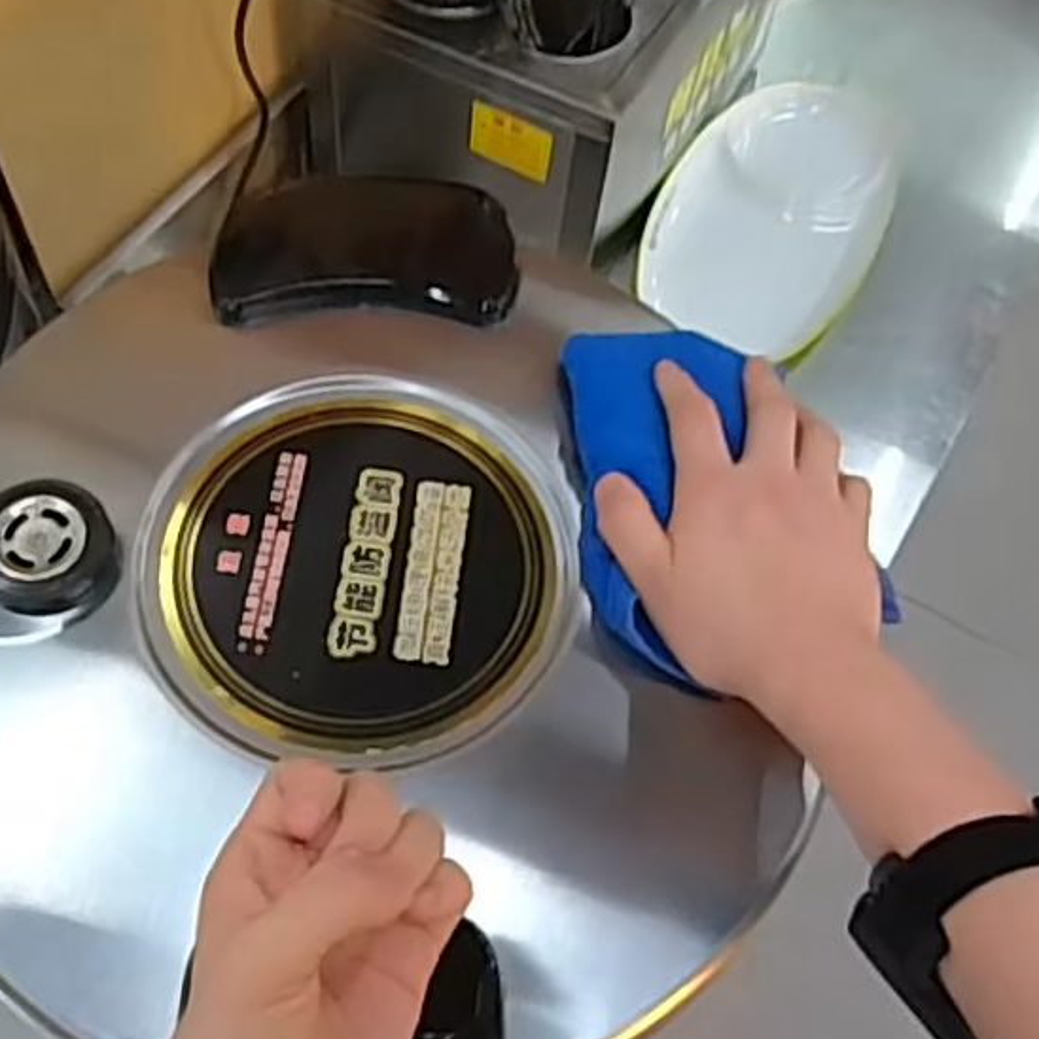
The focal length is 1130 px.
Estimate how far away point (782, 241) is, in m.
1.00
